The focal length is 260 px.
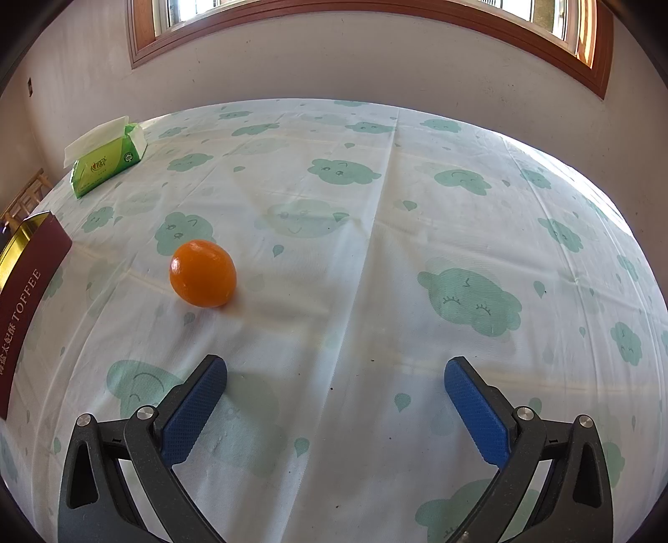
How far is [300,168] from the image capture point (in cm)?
21.9

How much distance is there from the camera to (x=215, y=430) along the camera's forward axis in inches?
3.66

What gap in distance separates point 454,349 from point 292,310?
86mm

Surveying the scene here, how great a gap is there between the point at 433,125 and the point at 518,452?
409 mm

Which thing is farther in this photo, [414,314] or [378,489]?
[414,314]

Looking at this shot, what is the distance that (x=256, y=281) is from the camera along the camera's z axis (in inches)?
5.60

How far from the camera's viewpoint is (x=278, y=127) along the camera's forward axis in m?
0.29

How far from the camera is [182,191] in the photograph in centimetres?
20.6

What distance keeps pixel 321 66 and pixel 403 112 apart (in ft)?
1.12

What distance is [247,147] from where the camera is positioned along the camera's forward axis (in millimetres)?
256

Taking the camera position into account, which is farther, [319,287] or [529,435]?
[319,287]

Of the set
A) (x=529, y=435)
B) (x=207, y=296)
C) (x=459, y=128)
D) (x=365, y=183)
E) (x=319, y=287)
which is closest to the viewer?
(x=529, y=435)

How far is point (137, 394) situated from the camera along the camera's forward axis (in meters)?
0.10

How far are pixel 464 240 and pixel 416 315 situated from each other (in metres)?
0.08

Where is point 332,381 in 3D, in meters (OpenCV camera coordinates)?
(-0.001, 0.044, 0.110)

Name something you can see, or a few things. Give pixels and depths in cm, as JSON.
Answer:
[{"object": "small orange", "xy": [203, 273], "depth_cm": 11.4}, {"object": "desk", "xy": [375, 208], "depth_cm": 18.2}]

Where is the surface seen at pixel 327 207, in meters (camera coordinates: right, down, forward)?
(-0.006, -0.056, 0.182)

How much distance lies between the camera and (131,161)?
26.4cm
